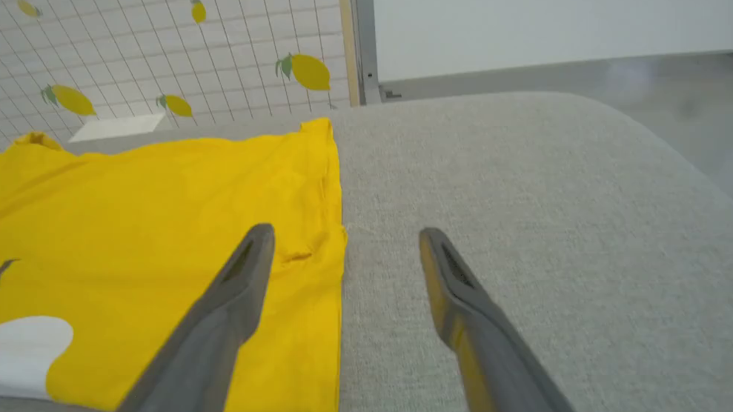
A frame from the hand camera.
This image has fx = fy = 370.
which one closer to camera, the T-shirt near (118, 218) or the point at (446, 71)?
T-shirt near (118, 218)
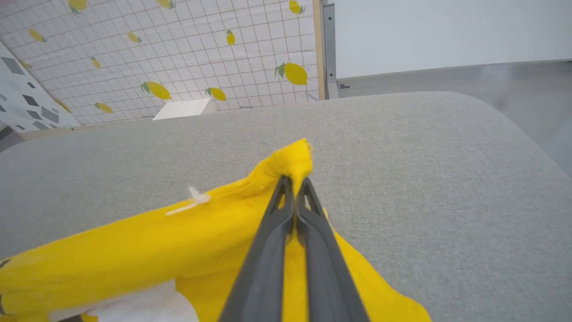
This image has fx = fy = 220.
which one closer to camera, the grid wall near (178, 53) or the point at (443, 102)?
point at (443, 102)
